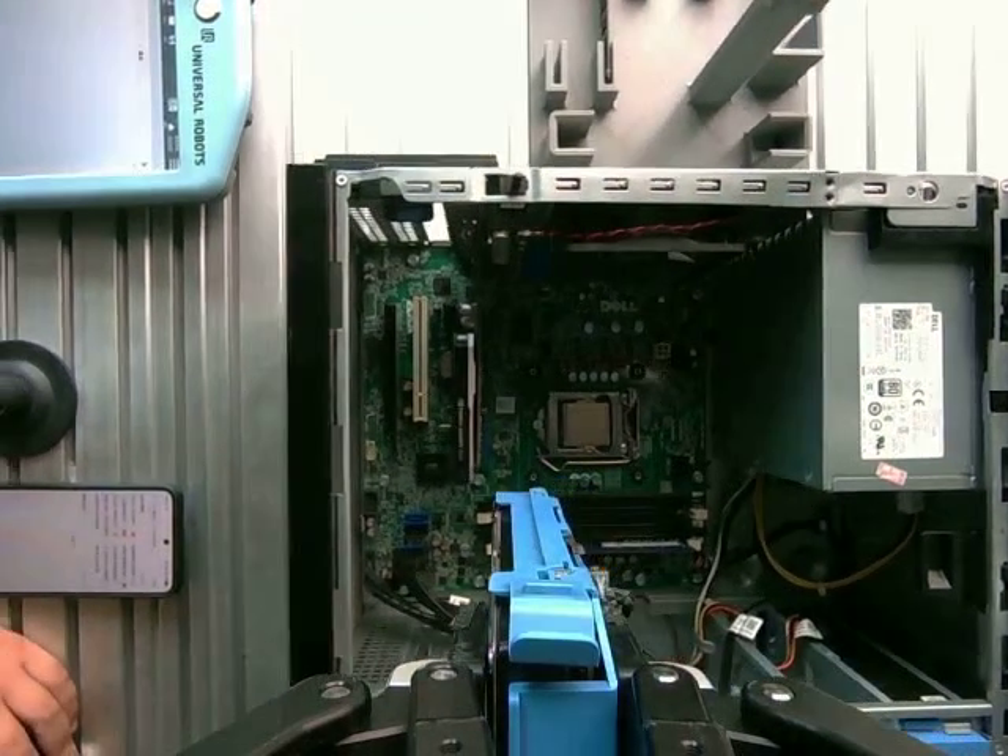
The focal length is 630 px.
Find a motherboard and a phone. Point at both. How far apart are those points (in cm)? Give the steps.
Motherboard: at (541, 369), depth ≈ 44.1 cm
Phone: at (71, 542), depth ≈ 43.4 cm
Gap across the image ≈ 35.2 cm
Depth gap = 44.1 - 43.4 = 0.7 cm
Straight-line distance = √(gap across the image² + depth gap²) = √(35.2² + 0.7²) = 35.2 cm
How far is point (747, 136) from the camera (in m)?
0.451
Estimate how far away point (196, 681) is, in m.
0.449
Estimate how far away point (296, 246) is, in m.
0.281
